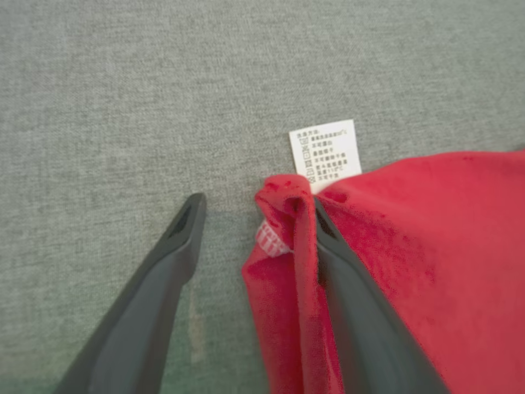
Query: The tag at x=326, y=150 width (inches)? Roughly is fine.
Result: ~1 inch
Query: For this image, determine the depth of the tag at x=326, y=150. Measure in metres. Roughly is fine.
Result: ~0.11 metres
